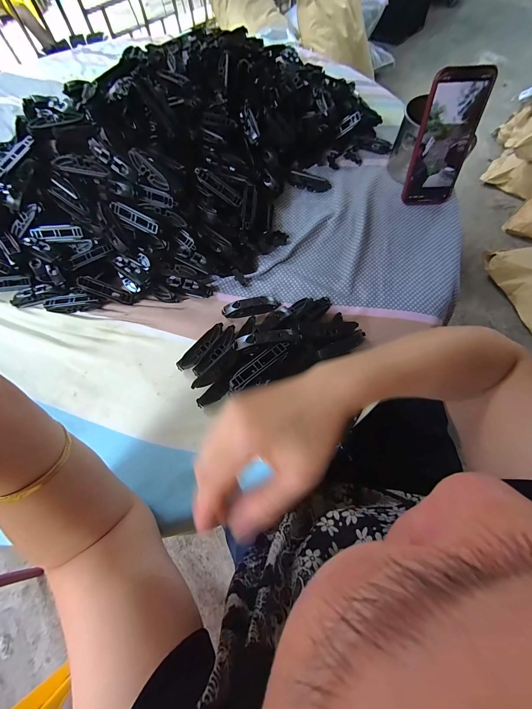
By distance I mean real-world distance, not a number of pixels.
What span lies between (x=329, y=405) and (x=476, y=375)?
0.492 ft

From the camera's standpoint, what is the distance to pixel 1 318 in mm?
409

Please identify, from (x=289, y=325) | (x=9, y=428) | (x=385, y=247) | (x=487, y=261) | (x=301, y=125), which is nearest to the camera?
(x=9, y=428)

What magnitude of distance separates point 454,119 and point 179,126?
1.277ft

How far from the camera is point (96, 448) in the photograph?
32.5cm

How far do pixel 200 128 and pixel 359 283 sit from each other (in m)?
0.337

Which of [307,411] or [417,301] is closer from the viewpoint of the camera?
[307,411]

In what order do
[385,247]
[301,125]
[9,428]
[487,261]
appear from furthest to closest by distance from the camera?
1. [487,261]
2. [301,125]
3. [385,247]
4. [9,428]

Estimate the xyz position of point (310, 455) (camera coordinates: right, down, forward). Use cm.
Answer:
(2.8, 6.3, 17.3)

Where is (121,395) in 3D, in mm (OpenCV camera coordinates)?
(-186, 53, 359)

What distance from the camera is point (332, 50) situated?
1.544 m

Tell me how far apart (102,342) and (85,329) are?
38mm

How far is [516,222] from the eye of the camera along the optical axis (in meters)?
1.406

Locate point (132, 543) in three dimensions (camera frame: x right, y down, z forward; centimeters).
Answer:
(-11.7, 16.6, 24.4)

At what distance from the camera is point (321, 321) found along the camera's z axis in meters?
0.366

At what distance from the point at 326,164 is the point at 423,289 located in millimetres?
303

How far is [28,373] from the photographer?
1.240ft

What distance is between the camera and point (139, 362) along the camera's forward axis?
372 mm

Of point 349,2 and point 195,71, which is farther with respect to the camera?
point 349,2

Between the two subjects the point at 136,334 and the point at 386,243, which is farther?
the point at 386,243

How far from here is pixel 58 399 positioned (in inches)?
14.18

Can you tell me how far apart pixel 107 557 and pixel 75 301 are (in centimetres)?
32.9

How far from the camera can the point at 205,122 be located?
0.425 metres
